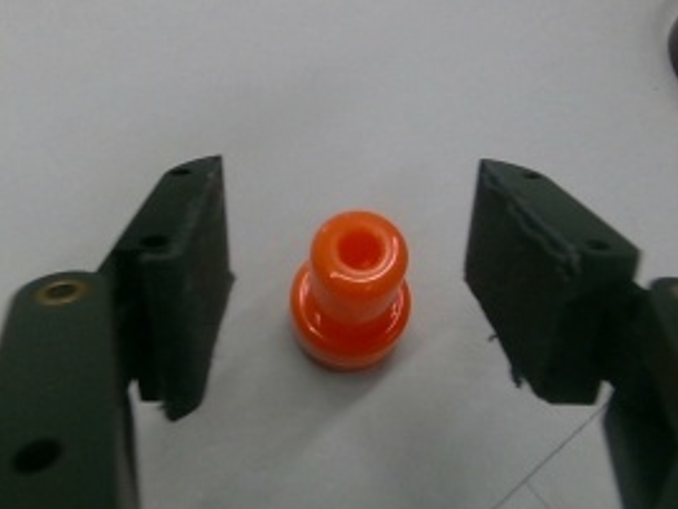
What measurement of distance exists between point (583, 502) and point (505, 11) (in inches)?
5.65

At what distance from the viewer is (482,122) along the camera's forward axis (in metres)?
0.156

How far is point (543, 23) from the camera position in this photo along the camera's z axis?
175 mm

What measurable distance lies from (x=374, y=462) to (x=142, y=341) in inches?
2.37

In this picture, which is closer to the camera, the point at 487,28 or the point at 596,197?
the point at 596,197

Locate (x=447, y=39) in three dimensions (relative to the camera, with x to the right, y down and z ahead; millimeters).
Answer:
(33, -67, 171)

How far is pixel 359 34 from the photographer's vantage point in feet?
0.559

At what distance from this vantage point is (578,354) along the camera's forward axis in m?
0.078

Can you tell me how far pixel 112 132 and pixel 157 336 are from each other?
95 mm

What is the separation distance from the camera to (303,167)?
147 millimetres

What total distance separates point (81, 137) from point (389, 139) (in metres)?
0.085

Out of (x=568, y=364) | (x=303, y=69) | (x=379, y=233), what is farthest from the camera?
(x=303, y=69)

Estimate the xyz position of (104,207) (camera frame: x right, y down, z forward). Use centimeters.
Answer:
(-6.1, -1.2, 13.9)

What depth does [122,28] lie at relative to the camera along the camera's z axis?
0.550 feet

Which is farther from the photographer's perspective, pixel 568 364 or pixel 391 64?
pixel 391 64

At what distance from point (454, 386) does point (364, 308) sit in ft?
0.114

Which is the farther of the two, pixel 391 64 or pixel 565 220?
pixel 391 64

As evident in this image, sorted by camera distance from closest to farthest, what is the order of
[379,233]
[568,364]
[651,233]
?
[568,364], [379,233], [651,233]

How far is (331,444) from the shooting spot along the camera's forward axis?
0.115 meters

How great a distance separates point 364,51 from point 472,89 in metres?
0.035

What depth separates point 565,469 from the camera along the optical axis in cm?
11.6

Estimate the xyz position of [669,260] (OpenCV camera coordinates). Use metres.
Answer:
(0.082, 0.002, 0.139)

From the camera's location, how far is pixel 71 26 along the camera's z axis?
16.8 cm
